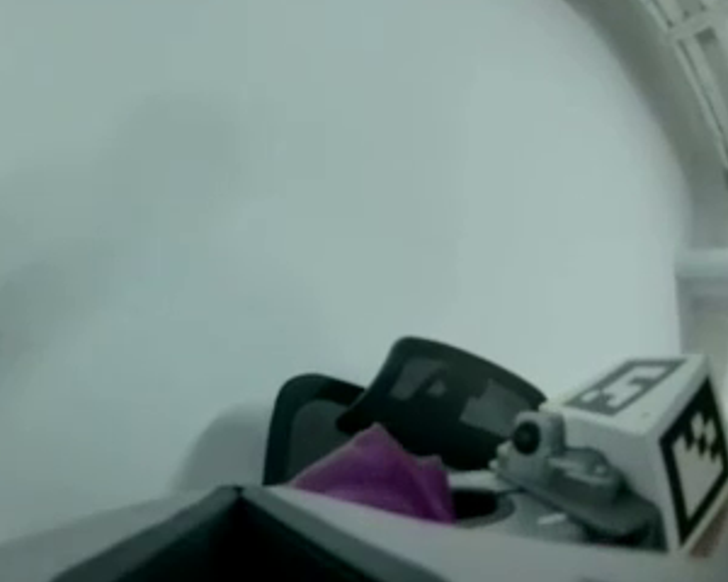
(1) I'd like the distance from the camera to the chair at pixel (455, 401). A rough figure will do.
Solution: The depth is 25 inches.
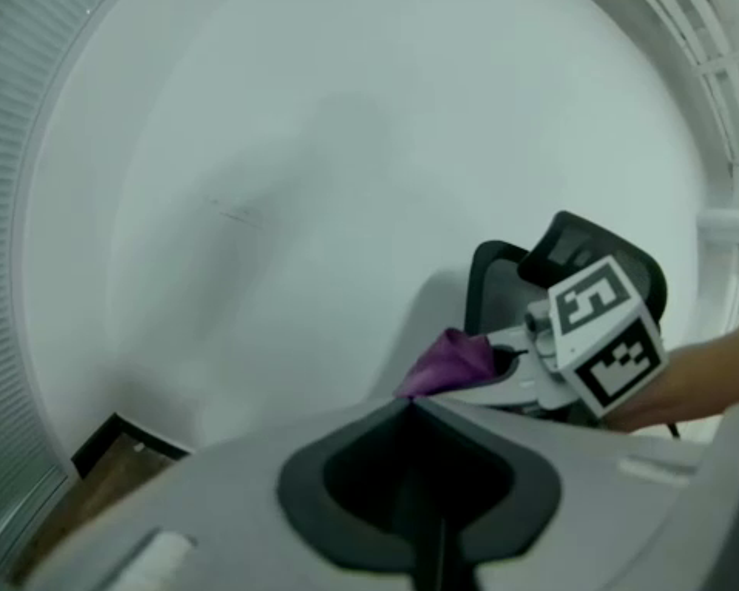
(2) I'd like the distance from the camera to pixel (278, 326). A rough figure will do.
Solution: The depth is 23 inches.
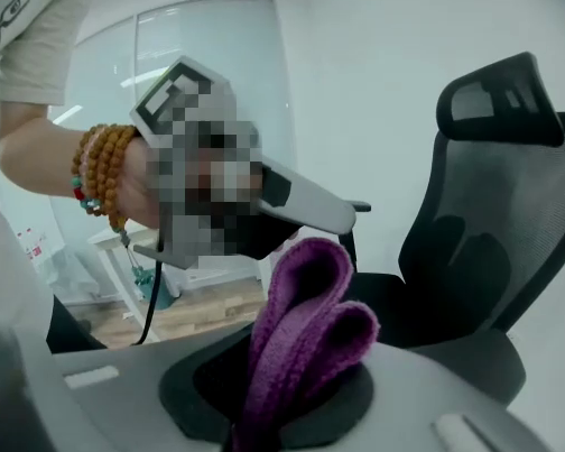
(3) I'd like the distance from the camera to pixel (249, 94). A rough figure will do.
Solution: The depth is 45 inches.
